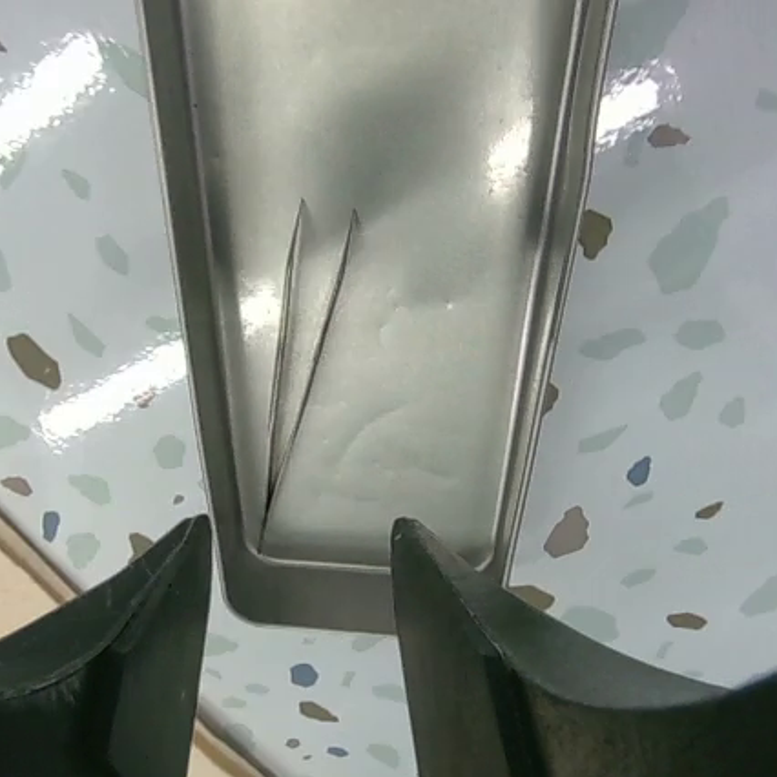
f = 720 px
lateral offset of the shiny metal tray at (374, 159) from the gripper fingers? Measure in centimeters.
Right 1.8 centimetres
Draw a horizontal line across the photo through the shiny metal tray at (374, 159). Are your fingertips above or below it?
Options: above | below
below
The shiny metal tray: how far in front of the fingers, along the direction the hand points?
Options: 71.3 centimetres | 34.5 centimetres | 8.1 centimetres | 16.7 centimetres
8.1 centimetres
